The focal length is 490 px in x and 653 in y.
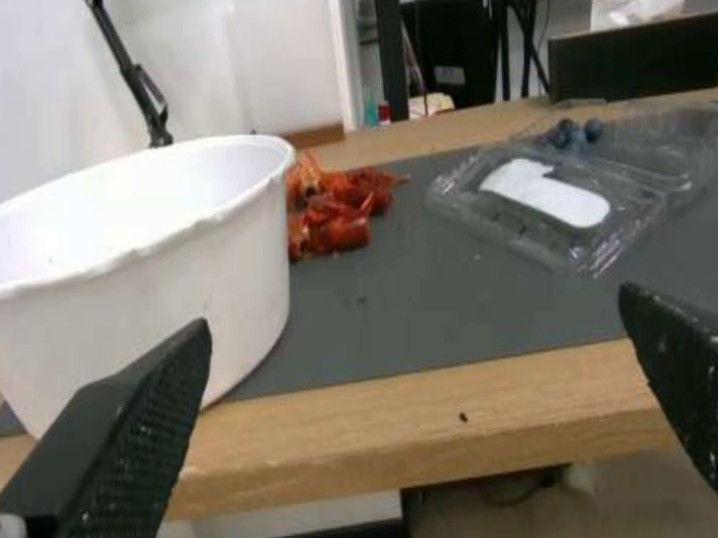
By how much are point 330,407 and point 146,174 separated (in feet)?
0.841

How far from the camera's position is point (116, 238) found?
0.422 m

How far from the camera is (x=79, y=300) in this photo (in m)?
0.236

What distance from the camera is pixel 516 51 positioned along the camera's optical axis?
270.3 cm

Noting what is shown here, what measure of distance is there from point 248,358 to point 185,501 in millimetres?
74

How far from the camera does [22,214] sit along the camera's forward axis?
1.195ft

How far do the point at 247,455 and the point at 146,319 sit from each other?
74mm

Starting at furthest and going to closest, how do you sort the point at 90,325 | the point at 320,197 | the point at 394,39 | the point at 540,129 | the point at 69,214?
the point at 394,39
the point at 540,129
the point at 320,197
the point at 69,214
the point at 90,325

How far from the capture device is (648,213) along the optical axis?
1.185ft

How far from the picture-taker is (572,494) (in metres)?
1.173

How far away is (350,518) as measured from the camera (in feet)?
3.825

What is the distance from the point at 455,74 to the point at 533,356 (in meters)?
2.618

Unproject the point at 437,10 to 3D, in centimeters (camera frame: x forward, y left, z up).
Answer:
(267.9, -43.0, 106.2)

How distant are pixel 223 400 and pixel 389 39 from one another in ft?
2.542

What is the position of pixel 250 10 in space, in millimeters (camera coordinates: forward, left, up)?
(779, 171, 307)

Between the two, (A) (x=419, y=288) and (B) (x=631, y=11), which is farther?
(B) (x=631, y=11)

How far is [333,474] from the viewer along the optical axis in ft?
0.826

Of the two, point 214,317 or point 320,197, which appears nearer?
point 214,317

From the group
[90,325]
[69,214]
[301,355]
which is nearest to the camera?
[90,325]

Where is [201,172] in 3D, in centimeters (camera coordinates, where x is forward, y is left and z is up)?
(43.3, 13.8, 6.3)

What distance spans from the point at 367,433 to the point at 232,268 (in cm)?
10.3

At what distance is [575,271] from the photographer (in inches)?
13.45
